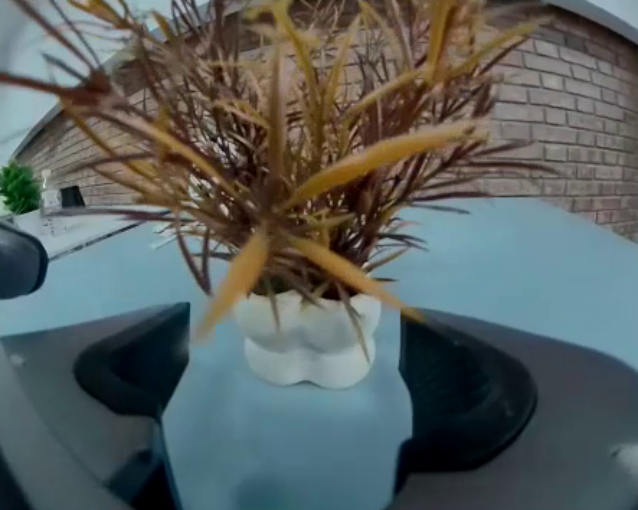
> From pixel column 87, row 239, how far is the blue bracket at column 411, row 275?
This photo doesn't show any blue bracket.
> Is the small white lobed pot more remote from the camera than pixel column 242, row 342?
no
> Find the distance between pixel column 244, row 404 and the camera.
Roughly 5.4in from the viewpoint.
